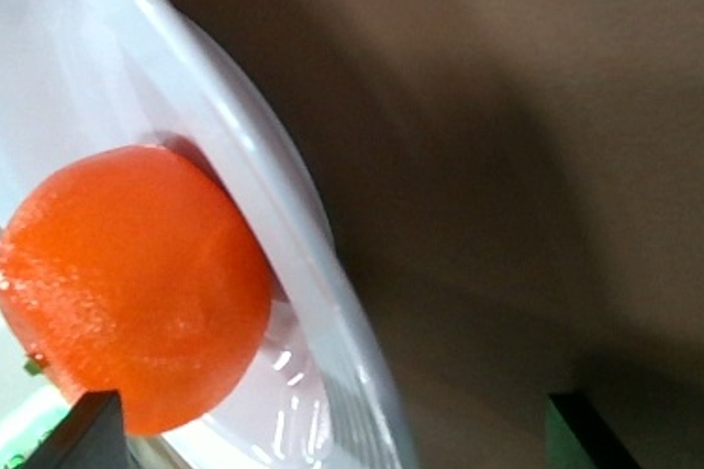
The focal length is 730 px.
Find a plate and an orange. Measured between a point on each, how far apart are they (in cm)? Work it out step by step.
Plate: pixel (49, 56), depth ≈ 21.0 cm
Orange: pixel (131, 273), depth ≈ 16.3 cm
Gap in the image plane ≈ 6.8 cm
Depth gap = 21.0 - 16.3 = 4.7 cm
Distance = √(gap in the image plane² + depth gap²) = √(6.8² + 4.7²) = 8.3 cm
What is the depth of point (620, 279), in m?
0.12
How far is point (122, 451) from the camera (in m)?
0.15
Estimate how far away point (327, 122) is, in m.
0.15
